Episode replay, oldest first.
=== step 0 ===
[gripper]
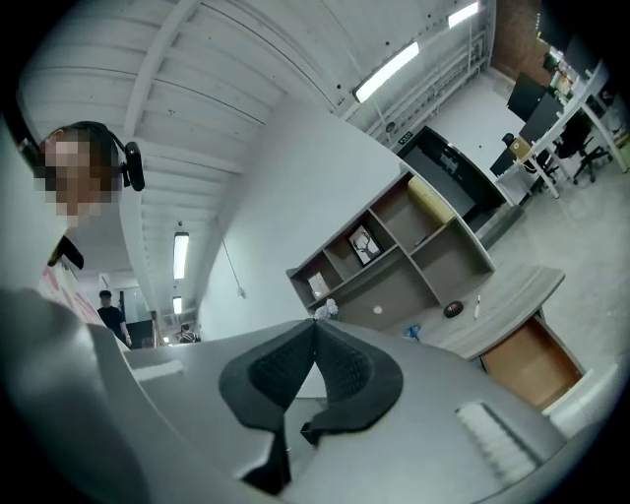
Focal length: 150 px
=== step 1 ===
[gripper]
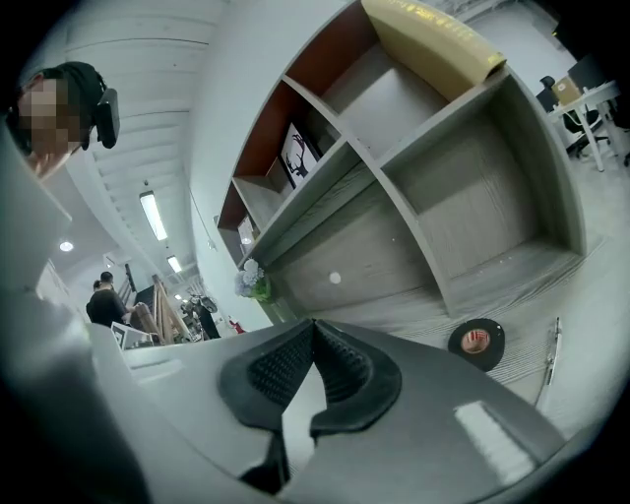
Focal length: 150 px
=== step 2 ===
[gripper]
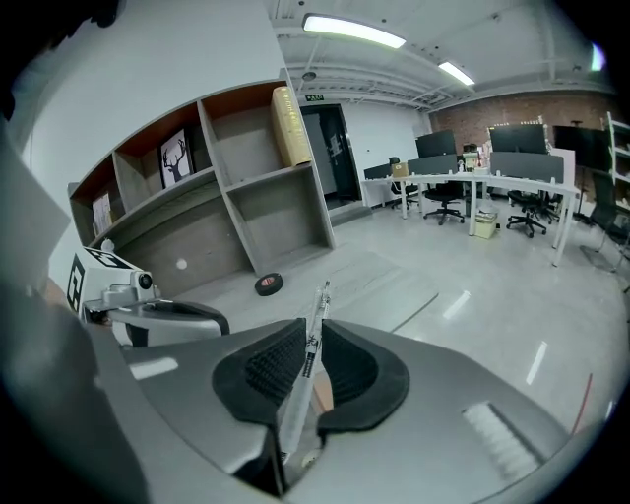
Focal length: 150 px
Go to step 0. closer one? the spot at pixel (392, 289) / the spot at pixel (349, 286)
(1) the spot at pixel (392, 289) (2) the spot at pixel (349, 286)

1

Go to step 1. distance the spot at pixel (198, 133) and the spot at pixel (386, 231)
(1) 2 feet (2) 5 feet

2

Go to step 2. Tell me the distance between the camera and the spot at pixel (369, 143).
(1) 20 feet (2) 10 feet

2

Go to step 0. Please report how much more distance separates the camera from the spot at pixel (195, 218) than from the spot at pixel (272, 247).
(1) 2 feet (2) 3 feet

1

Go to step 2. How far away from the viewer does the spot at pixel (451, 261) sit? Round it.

4 feet

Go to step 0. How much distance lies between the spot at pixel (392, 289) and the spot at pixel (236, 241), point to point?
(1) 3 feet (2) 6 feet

2

